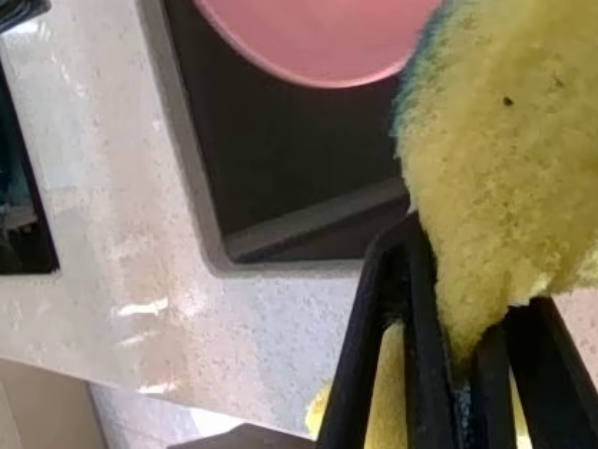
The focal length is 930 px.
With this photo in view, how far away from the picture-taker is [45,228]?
85.4 cm

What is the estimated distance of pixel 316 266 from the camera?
50.0 centimetres

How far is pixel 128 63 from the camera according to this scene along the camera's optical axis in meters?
0.62

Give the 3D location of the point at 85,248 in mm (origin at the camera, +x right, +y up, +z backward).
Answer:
(-176, -22, -777)

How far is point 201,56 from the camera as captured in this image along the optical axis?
605 mm

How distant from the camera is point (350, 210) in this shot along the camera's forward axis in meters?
0.64

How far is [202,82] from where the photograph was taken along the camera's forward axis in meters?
0.60

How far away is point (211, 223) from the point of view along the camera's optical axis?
602 millimetres

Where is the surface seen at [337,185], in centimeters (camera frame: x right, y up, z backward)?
(2.8, 2.6, -65.0)

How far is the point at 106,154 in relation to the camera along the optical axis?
0.69 metres

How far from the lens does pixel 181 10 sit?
59.9cm
